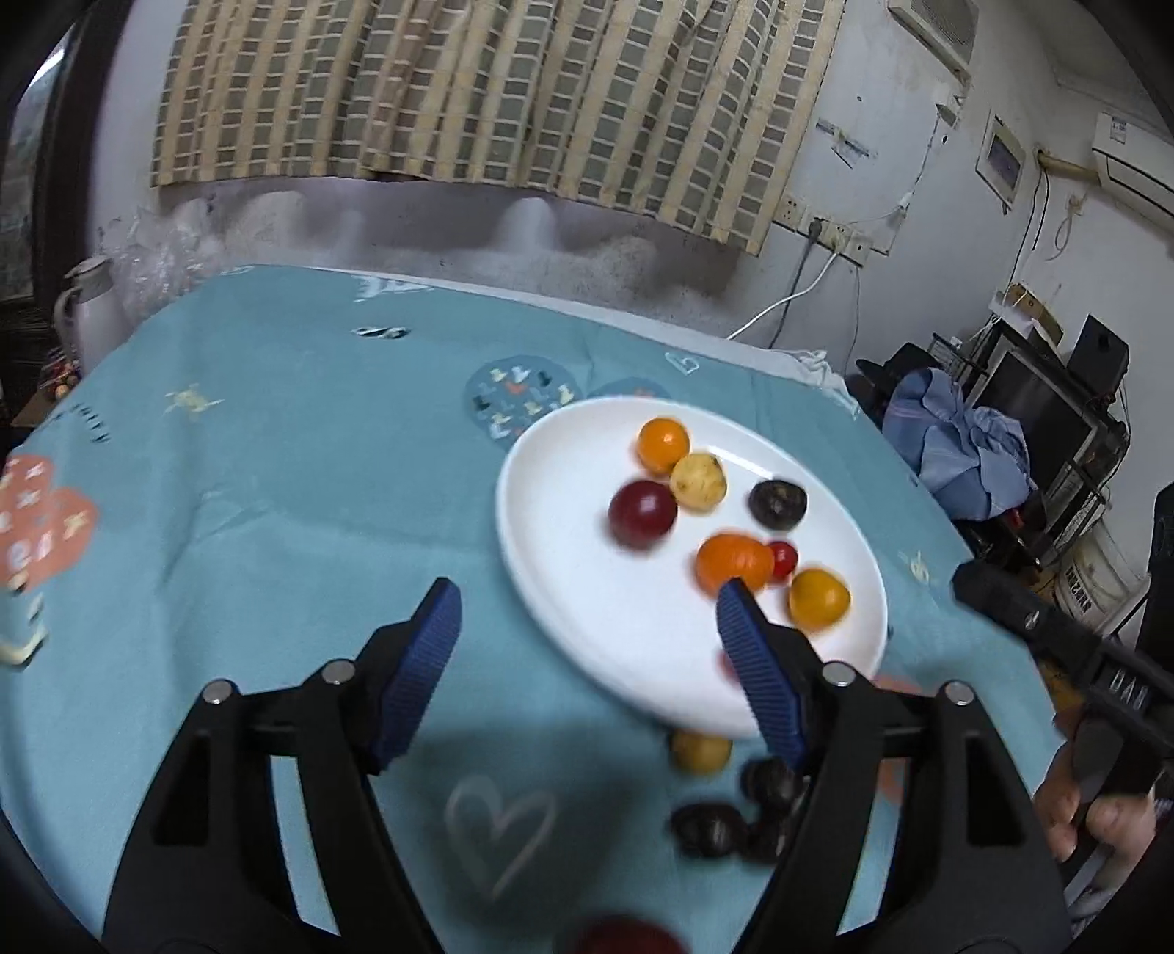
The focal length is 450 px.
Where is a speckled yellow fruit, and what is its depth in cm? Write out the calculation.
Location: (698, 478)
Opposite edges: (684, 456), (712, 509)
Size in pixels = sqrt((712 - 684)^2 + (509 - 456)^2) = 60 px
Actual size ≈ 3.9 cm
Distance = focal length * actual size / size in pixels = 450 * 3.9 / 60 = 29.2 cm
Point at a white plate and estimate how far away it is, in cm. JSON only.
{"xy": [633, 617], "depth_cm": 22.4}
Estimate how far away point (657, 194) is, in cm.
79.0
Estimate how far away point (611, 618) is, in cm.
21.9
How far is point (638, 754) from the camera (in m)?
0.17
